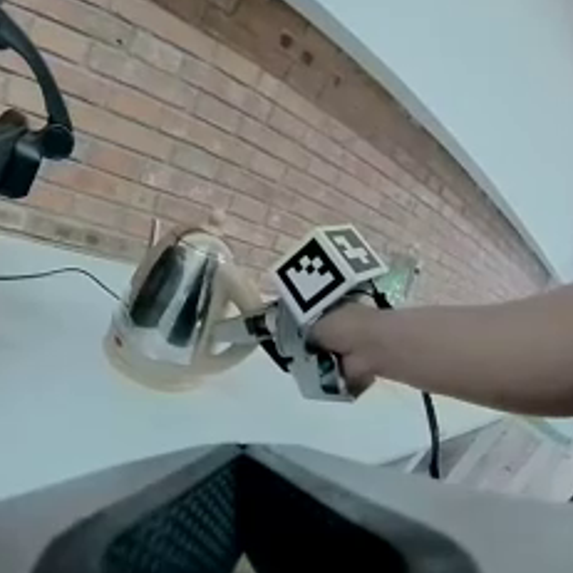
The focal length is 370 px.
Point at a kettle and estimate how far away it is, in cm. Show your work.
Location: (189, 288)
Opposite edges: (141, 261), (214, 373)
Apparent size = sqrt((214 - 141)**2 + (373 - 261)**2) = 134 px
Physical size ~ 17.6 cm
Depth = focal length * physical size / apparent size = 370 * 17.6 / 134 = 48.6 cm
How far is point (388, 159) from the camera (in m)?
1.123
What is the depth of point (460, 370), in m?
0.286
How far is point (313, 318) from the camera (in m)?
0.340
